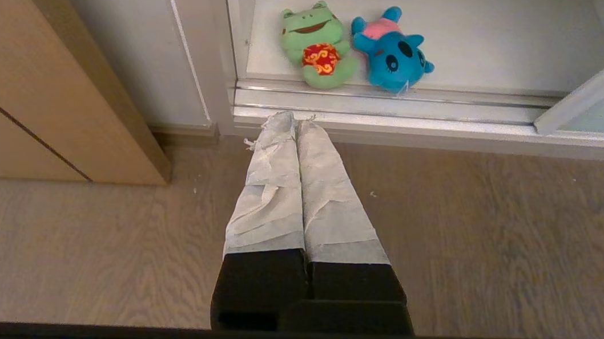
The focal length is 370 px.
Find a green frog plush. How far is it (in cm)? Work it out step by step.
Location: (315, 47)
Endpoints: (301, 11), (334, 87)
Size in pixels = √((334 − 301)² + (87 − 11)²) = 83 px
Physical size ≈ 16.8 cm
Distance = focal length × physical size ÷ size in pixels = 370 × 16.8 ÷ 83 = 74.9 cm
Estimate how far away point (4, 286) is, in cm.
68.4
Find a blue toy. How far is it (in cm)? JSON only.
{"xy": [399, 65], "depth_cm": 67.9}
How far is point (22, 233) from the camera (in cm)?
72.3
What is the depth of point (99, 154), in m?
0.59
